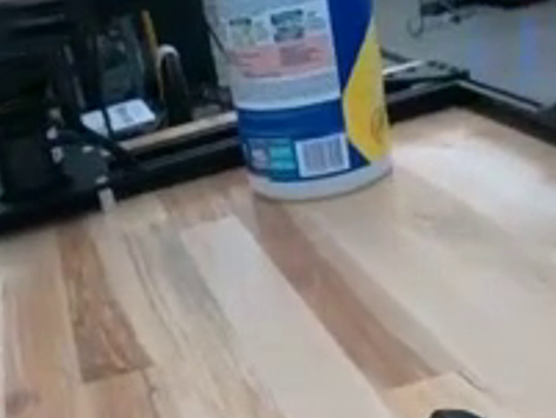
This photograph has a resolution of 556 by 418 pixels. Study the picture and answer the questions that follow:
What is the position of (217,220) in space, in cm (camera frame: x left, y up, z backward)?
(4.7, -0.9, -66.0)

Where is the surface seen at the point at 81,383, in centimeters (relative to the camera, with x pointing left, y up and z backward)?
(10.6, -9.4, -47.1)

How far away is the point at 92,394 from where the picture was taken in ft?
1.497

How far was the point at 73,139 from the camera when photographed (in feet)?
2.530

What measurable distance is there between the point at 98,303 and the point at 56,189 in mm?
195

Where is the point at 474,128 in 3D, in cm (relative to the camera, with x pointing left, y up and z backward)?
(-14.8, 6.0, -74.5)

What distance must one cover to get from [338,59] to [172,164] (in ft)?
0.610

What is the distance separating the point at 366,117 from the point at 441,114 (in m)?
0.159

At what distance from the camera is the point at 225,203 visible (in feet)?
2.261

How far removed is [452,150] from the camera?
0.712 m

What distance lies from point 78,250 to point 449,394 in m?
0.328

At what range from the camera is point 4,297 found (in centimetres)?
59.6

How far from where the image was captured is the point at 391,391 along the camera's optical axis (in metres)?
0.421

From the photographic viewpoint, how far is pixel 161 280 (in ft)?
1.899

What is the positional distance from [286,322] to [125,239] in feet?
0.656

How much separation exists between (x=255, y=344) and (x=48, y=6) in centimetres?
21.1

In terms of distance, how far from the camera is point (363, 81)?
0.651m

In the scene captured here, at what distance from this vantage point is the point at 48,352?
0.508 m
